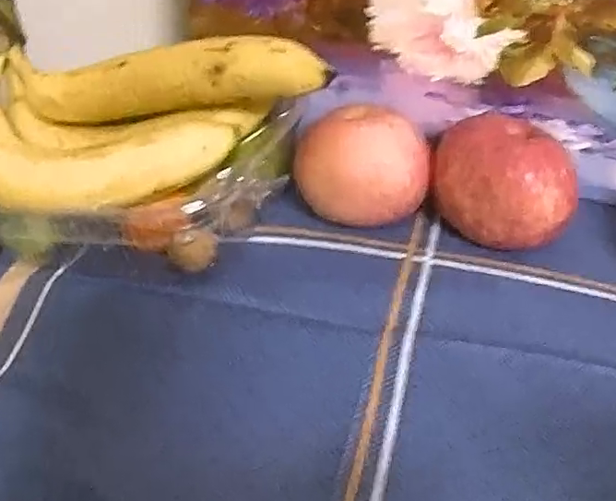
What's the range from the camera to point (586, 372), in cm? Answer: About 23cm.
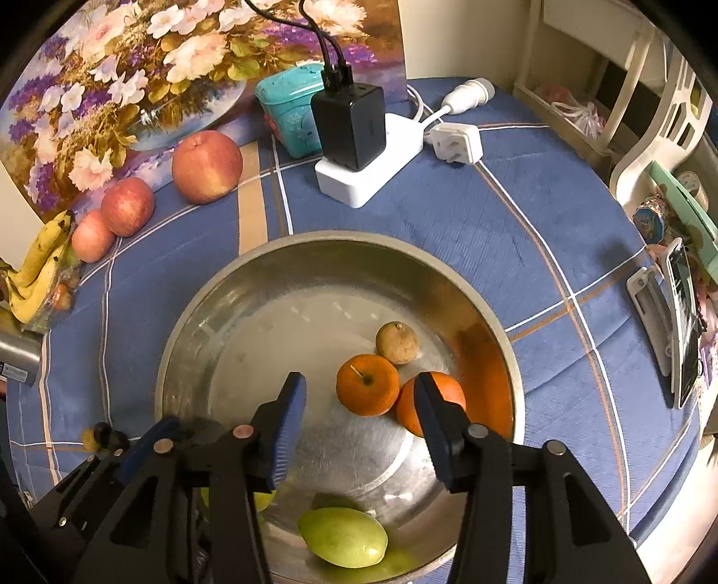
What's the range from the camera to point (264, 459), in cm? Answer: About 7cm.
